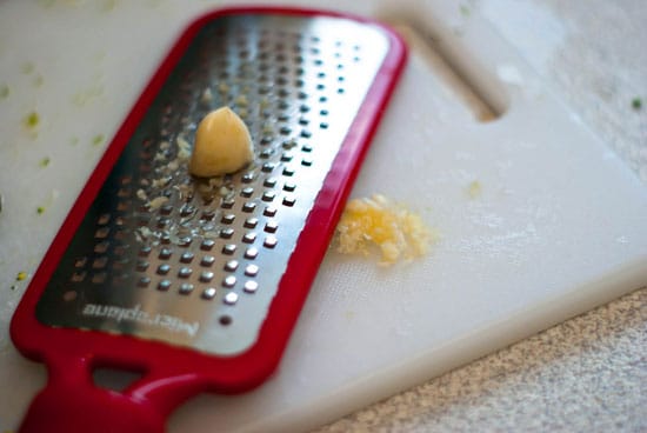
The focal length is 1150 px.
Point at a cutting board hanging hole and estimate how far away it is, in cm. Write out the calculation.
Position in the image: (453, 72)
Endpoints: (392, 17), (500, 117)
Size in pixels = sqrt((500 - 392)^2 + (117 - 17)^2) = 147 px
Real size ≈ 5.3 cm
Distance = focal length * real size / size in pixels = 1150 * 5.3 / 147 = 41.5 cm
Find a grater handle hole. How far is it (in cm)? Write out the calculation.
Position in the image: (114, 378)
Endpoints: (92, 378), (140, 378)
Size in pixels = 140 - 92 = 48 px
Real size ≈ 1.3 cm
Distance = focal length * real size / size in pixels = 1150 * 1.3 / 48 = 31.1 cm
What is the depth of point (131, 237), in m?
0.338
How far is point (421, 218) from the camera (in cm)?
35.6
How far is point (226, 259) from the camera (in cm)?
33.1
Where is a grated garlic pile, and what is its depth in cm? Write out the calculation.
Position in the image: (382, 230)
Endpoints: (339, 221), (433, 239)
Size in pixels = sqrt((433 - 339)^2 + (239 - 221)^2) = 96 px
Real size ≈ 2.9 cm
Distance = focal length * real size / size in pixels = 1150 * 2.9 / 96 = 34.7 cm
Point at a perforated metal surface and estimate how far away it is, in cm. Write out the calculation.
Position in the image: (222, 220)
Endpoints: (112, 331), (335, 20)
Size in pixels = sqrt((335 - 112)^2 + (331 - 20)^2) = 383 px
Real size ≈ 11.6 cm
Distance = focal length * real size / size in pixels = 1150 * 11.6 / 383 = 34.8 cm
